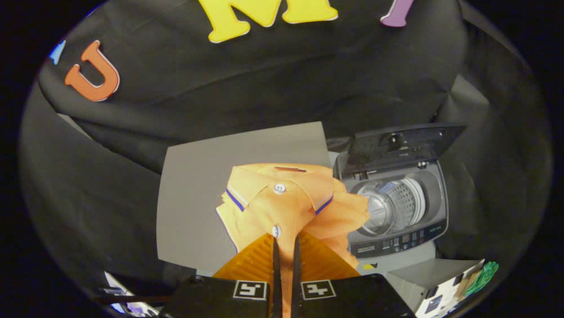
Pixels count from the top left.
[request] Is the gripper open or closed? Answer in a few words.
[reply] Nearly closed
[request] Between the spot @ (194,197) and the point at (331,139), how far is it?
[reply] Estimated: 98.9 centimetres.
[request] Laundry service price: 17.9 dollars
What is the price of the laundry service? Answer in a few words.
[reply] 17.9 dollars
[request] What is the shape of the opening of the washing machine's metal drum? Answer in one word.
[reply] Round
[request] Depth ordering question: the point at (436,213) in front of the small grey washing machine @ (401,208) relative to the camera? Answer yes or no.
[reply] Yes
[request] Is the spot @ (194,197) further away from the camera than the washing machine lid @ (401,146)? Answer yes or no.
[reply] No
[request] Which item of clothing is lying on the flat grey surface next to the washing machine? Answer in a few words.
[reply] An orange collared shirt
